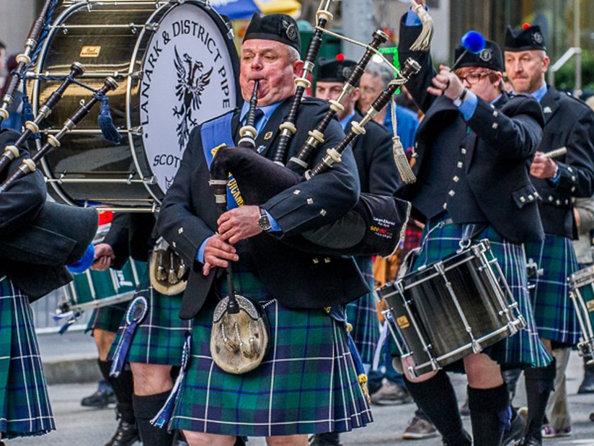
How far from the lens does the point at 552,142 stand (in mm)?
19644

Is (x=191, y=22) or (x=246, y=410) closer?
(x=246, y=410)

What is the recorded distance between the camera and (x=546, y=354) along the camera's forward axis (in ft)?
59.0

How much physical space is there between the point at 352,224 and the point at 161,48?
3.21m

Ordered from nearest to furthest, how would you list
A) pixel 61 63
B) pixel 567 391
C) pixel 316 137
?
pixel 316 137 → pixel 61 63 → pixel 567 391

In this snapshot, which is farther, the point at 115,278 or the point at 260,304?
the point at 115,278

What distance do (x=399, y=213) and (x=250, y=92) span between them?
62 centimetres

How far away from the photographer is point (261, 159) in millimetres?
12733

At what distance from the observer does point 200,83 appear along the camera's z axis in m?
16.3

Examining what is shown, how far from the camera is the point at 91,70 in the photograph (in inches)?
632

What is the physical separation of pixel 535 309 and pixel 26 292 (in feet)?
17.8

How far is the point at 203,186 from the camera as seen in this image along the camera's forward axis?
1333 centimetres

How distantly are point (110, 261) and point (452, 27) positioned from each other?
30.5 m

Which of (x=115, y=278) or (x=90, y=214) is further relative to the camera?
(x=115, y=278)

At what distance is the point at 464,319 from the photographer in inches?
667

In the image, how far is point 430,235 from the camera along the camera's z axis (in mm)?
17895

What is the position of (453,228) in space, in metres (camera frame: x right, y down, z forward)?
(0.65, 0.02, 17.77)

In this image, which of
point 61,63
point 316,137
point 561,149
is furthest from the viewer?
point 561,149

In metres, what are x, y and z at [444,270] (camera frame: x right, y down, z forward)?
(0.59, 0.19, 17.02)

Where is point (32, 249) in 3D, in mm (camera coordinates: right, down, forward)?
(-878, 87, 14146)

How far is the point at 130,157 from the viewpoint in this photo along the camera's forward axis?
1595 centimetres

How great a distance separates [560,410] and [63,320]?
282 cm

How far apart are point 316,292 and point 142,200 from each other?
2.97m
